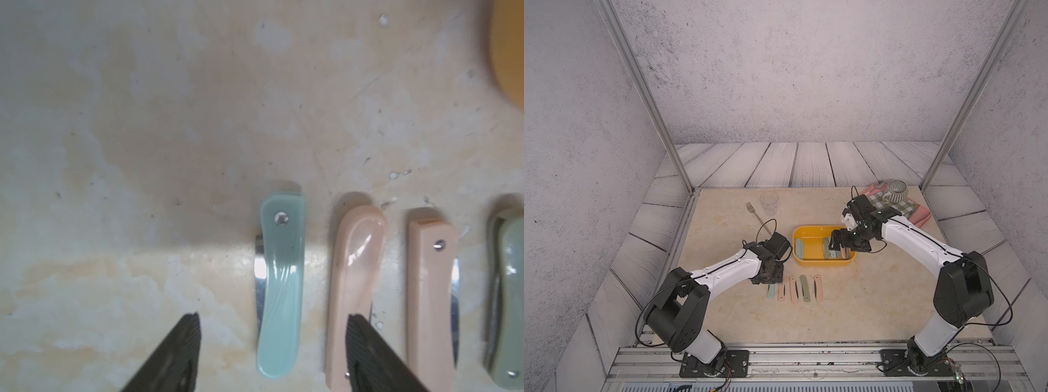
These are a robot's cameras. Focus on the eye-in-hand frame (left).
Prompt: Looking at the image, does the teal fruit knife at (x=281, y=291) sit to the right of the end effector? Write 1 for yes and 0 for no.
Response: 1

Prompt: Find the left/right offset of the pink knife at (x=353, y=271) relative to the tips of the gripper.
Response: right by 0.044 meters

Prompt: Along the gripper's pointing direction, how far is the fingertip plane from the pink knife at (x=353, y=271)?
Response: around 0.027 meters

